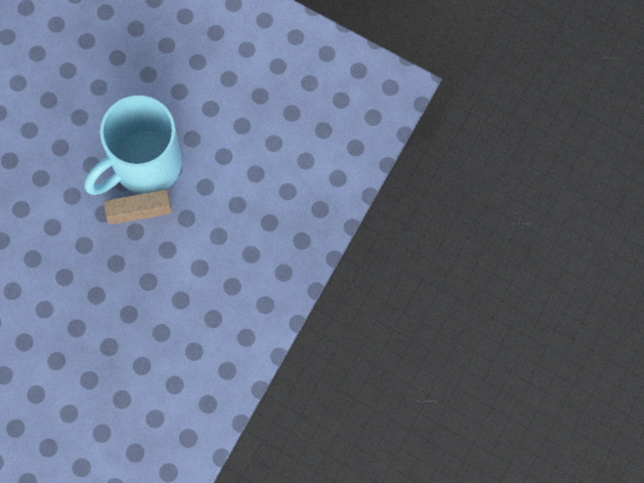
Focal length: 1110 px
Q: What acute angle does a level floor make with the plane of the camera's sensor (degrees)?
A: 13
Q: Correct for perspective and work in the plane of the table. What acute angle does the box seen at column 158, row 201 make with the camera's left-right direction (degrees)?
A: 12
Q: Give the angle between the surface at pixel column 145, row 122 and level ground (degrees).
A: 90
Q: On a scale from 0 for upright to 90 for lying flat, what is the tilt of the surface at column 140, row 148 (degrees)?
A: 90
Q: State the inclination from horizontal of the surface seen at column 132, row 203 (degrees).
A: 0
